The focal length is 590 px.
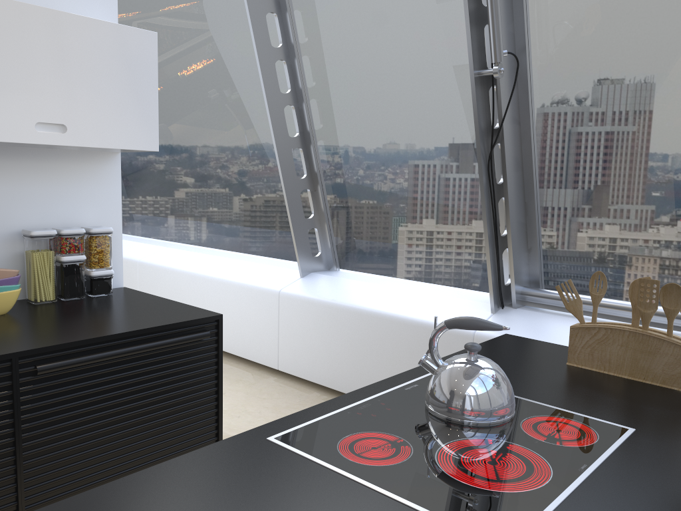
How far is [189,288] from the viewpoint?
16.1ft

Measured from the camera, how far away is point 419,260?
3897mm

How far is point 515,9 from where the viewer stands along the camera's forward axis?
2.89 m

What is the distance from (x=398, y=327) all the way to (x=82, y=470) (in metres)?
1.91

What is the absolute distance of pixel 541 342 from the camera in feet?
6.91

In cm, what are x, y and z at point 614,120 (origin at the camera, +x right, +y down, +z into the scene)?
(130, -64, 279)

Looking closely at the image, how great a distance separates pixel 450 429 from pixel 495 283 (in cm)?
201

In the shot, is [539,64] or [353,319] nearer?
[539,64]

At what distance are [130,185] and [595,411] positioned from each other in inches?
219

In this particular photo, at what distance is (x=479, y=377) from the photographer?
1397 mm

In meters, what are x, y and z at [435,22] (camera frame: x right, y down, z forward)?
(0.52, -1.27, 3.22)

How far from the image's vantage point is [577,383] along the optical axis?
1.68 metres

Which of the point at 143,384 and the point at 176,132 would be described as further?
the point at 176,132

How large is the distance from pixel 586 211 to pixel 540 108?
582 mm

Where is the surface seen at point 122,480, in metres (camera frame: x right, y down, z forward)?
(-0.40, 0.41, 1.08)

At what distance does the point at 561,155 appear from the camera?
9.90 ft

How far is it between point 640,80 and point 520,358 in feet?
5.10

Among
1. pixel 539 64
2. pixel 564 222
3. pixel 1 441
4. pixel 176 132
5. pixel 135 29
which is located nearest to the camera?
pixel 1 441

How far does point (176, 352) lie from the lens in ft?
7.50

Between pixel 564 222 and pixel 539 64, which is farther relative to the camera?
pixel 564 222

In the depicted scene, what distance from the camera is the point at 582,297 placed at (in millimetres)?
3086

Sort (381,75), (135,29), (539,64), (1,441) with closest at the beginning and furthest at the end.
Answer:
(1,441)
(135,29)
(539,64)
(381,75)

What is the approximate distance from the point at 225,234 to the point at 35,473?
3.49 metres
